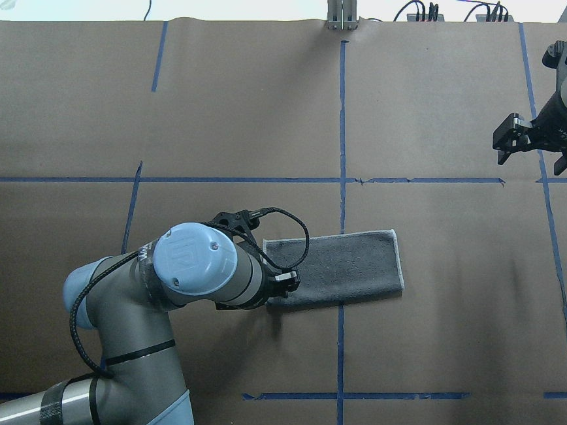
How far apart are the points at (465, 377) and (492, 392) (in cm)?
4.9
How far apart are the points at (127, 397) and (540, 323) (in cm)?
64.7
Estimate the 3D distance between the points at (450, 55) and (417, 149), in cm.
25.6
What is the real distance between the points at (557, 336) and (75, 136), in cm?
100.5
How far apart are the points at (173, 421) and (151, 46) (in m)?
0.844
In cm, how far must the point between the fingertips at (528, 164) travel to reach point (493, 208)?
16.2
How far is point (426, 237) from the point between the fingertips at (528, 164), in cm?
22.2
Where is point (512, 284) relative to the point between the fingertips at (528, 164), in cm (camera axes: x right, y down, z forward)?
0.7, 20.3, 9.3
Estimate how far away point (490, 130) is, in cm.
93.9
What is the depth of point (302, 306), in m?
0.807
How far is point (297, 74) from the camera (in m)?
0.984
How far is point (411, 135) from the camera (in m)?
0.934
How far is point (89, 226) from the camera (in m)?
0.857
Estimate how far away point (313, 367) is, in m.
0.769
